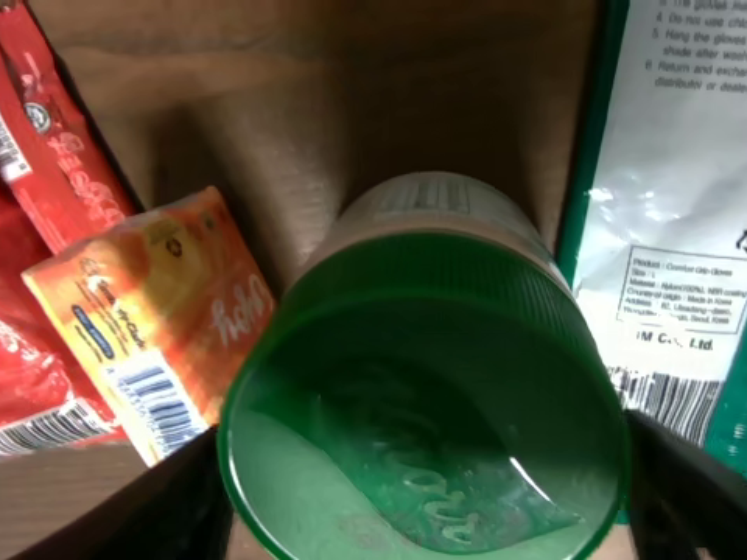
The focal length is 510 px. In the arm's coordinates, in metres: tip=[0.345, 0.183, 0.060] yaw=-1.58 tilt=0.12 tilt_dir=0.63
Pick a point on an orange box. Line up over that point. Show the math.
Orange box: pixel (154, 296)
Going straight down, the gripper lands at: (412, 463)
Gap right in the picture: about -0.059 m
Gap up in the picture: about 0.023 m
Picture right, in the arm's axes = (cos(yaw), sin(yaw)) = (cos(-1.58), sin(-1.58)) = (-0.009, -1.000)
Picture up, in the arm's axes = (-sin(yaw), cos(yaw)) = (1.000, -0.009)
Move = gap right * picture right + gap up * picture up = -0.059 * (-0.009, -1.000) + 0.023 * (1.000, -0.009) = (0.024, 0.059) m
Goal = tip + move = (0.345, 0.183) + (0.024, 0.059) = (0.369, 0.242) m
Length of the move = sqrt(0.024^2 + 0.059^2) = 0.064 m
Already lined up (within 0.02 m)? 0.064 >= 0.02, so no
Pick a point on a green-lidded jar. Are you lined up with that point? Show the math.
Green-lidded jar: pixel (424, 433)
Going straight down, the gripper lands at: (412, 463)
Gap right in the picture: about 0.003 m
Gap up in the picture: about 0.016 m
Picture right, in the arm's axes = (cos(yaw), sin(yaw)) = (cos(-1.58), sin(-1.58)) = (-0.009, -1.000)
Picture up, in the arm's axes = (-sin(yaw), cos(yaw)) = (1.000, -0.009)
Move = gap right * picture right + gap up * picture up = 0.003 * (-0.009, -1.000) + 0.016 * (1.000, -0.009) = (0.016, -0.003) m
Goal = tip + move = (0.345, 0.183) + (0.016, -0.003) = (0.361, 0.180) m
Length of the move = sqrt(0.016^2 + (-0.003)^2) = 0.016 m
Lined up (within 0.02 m)? 0.016 < 0.02, so yes
